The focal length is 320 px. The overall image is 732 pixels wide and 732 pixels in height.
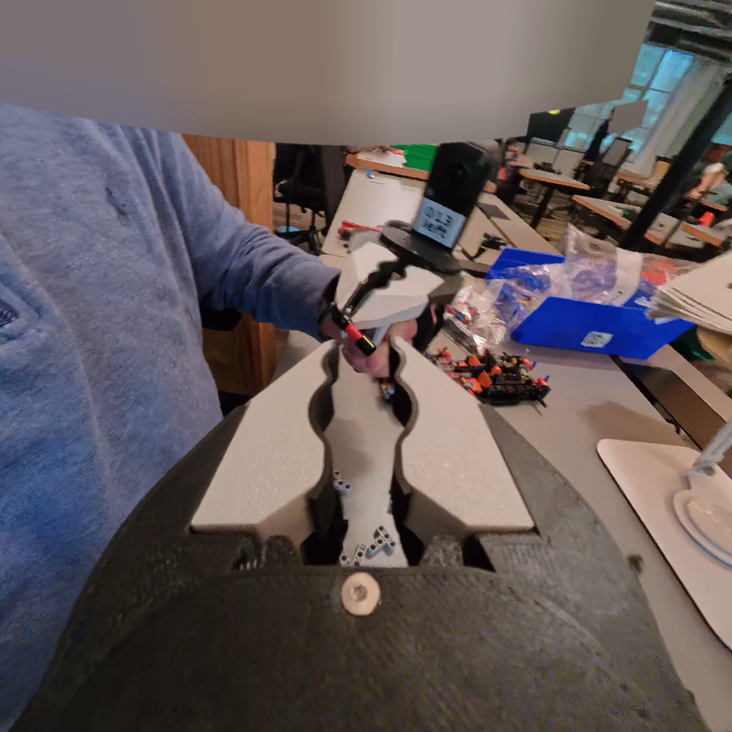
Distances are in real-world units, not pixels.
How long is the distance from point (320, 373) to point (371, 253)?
14.3cm

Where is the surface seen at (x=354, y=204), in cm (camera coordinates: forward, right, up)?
(114.8, -3.8, 57.5)

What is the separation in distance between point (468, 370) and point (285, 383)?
1.271 ft

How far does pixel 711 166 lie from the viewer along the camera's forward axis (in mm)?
3585

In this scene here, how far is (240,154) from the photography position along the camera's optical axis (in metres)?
0.564

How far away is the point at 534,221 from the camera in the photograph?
400.5 centimetres

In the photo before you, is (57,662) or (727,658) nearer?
(57,662)

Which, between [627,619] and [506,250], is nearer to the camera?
[627,619]

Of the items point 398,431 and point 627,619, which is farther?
point 398,431

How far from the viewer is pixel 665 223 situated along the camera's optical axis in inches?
85.47

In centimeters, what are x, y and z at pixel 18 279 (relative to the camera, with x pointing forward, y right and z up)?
(14.9, -16.1, 4.0)

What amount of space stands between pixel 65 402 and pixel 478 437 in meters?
0.209

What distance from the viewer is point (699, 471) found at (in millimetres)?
392

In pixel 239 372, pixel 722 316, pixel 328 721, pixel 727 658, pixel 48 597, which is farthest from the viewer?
pixel 239 372

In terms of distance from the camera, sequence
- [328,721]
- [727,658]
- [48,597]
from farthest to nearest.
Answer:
[727,658], [48,597], [328,721]

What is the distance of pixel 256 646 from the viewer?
4.3 centimetres

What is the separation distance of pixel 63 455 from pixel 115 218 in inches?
6.05

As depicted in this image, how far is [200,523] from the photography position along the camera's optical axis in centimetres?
6.2

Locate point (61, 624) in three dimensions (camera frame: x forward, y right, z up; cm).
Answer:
(17.8, -17.1, -14.6)

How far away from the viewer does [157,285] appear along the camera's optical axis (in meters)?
0.245

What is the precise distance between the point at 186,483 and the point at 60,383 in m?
0.158

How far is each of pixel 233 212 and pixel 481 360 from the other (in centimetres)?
38.8

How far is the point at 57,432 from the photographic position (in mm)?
167
